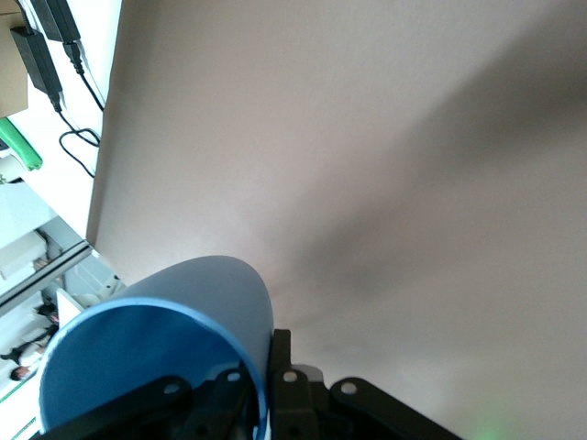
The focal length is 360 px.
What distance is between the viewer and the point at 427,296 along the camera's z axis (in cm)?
48.5

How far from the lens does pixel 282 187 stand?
0.514m

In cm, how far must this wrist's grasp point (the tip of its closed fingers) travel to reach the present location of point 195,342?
5.7

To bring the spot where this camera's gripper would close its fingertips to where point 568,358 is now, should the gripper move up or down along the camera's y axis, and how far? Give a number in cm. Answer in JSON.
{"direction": "down", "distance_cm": 10.5}

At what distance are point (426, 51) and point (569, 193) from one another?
180 mm

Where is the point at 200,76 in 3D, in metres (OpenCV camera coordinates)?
(-0.128, -0.194, 0.473)

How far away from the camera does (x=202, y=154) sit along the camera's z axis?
1.865 feet

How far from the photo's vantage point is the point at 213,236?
0.700 meters

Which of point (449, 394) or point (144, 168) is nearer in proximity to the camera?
point (449, 394)

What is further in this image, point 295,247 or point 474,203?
point 295,247

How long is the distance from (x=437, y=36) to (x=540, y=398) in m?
0.491

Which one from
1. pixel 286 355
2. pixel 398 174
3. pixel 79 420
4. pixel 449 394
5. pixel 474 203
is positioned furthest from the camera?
pixel 449 394

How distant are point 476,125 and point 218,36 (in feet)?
0.998

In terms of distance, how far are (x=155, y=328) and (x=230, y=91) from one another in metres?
0.357

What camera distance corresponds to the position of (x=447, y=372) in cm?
56.0

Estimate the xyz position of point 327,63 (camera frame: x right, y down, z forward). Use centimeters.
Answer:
(3.3, -16.4, 36.7)

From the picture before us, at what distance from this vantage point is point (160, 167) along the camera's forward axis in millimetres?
657

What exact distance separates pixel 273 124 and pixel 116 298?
36.7 cm

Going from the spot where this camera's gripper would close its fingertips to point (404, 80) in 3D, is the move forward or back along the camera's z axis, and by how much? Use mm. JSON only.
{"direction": "forward", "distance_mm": 172}

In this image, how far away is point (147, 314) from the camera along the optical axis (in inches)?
6.96

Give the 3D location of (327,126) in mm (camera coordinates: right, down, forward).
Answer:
(37, -111, 411)

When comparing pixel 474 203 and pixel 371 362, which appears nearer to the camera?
pixel 474 203

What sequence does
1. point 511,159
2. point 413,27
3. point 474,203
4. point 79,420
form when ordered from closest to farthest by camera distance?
point 79,420 → point 413,27 → point 511,159 → point 474,203

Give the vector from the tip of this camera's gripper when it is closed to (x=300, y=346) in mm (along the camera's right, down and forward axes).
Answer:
(21, 217, 617)

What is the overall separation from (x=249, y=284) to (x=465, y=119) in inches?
10.64

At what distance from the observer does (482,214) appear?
0.373 metres

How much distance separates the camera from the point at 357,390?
108 millimetres
